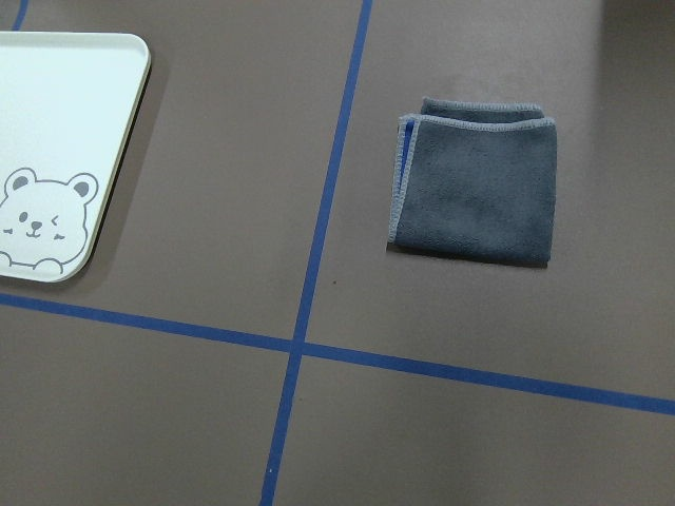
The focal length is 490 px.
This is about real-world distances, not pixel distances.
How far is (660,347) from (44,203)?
1.776ft

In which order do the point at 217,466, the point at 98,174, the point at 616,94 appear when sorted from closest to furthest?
the point at 217,466, the point at 616,94, the point at 98,174

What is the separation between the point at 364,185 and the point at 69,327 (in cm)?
28.8

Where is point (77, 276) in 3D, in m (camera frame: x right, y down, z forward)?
(-0.237, 0.023, 0.443)

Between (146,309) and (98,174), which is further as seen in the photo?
(98,174)

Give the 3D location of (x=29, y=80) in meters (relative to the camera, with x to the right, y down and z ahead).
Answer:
(-0.332, -0.184, 0.521)

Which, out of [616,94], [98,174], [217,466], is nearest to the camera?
[217,466]

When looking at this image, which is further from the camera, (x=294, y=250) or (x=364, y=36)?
(x=364, y=36)

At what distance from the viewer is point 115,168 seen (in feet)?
1.521

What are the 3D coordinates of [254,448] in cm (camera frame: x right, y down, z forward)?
(-6.4, 15.1, 37.4)

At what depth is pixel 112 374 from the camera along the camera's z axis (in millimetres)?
410

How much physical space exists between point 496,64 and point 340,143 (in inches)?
6.19

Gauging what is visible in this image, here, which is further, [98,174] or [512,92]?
[98,174]

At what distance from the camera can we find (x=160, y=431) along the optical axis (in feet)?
1.277

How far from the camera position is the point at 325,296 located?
400mm

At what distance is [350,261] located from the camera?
406 millimetres

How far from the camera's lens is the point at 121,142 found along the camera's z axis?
47.1 centimetres

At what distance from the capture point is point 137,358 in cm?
41.0

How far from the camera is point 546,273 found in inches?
14.88

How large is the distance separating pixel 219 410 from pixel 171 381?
49 millimetres

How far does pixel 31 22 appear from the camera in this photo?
54.9 centimetres

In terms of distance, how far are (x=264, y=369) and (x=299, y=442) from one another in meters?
0.062

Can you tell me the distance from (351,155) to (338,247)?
0.283 feet
